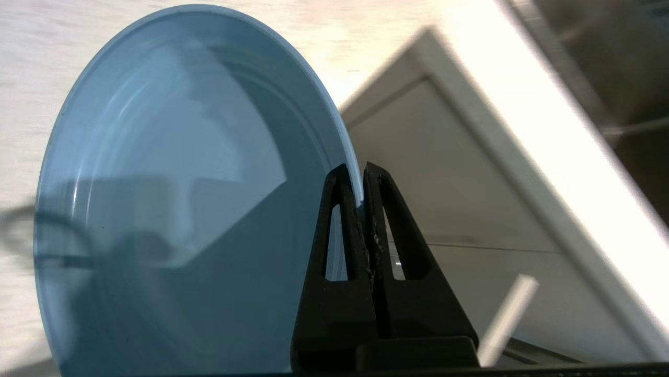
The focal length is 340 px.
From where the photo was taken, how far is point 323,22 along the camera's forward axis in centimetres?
30.5

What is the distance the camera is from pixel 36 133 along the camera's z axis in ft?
0.712

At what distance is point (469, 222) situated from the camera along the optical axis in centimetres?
55.9

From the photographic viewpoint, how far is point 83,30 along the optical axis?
227mm

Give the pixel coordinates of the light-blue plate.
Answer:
(166, 199)

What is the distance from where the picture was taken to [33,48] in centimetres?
21.7

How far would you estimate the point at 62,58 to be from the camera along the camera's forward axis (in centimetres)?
22.3

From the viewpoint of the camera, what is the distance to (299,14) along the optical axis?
0.977 ft

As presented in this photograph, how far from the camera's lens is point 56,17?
22.2cm
